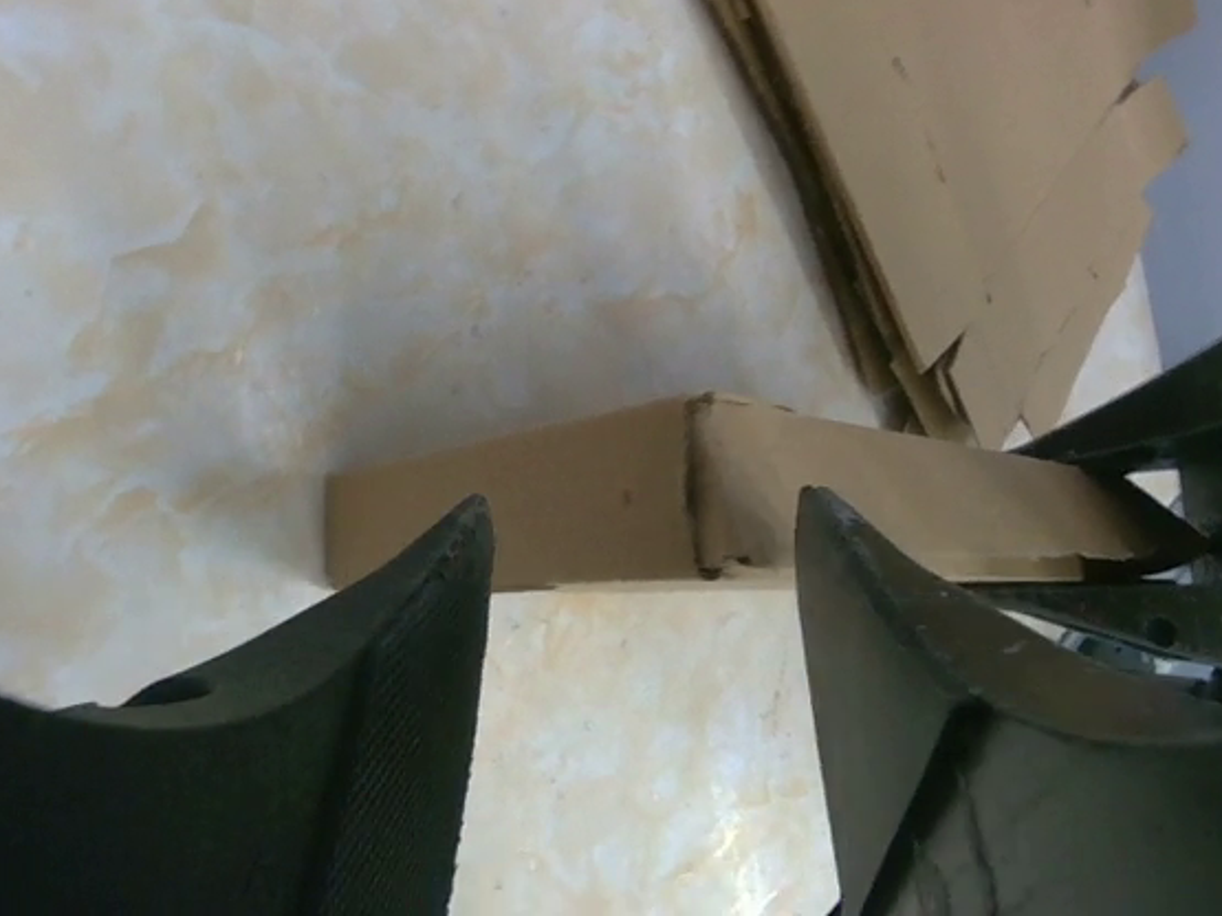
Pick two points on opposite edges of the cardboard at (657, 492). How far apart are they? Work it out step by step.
Physical size ≈ 22.3 cm
Opposite edges: (328, 498), (1131, 484)
Size in the image = sqrt((1131 - 328)^2 + (498 - 484)^2) = 803 px
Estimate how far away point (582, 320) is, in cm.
31.6
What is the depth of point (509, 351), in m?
0.29
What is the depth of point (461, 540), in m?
0.12
